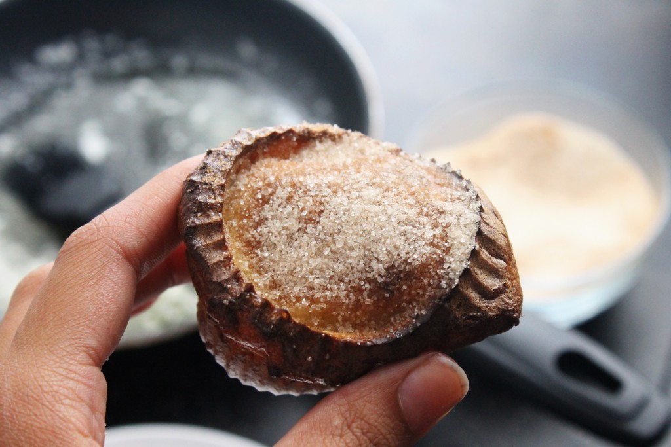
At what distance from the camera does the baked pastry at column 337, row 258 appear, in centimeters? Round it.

Close to 22 centimeters.

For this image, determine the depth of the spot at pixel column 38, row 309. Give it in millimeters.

About 234 millimeters from the camera.

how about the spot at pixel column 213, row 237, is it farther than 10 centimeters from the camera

Yes.

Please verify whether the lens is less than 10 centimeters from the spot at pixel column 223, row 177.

No.

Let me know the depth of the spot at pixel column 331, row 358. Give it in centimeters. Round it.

Somewhere near 22 centimeters.

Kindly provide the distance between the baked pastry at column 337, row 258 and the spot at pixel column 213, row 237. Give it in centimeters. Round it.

That's roughly 3 centimeters.

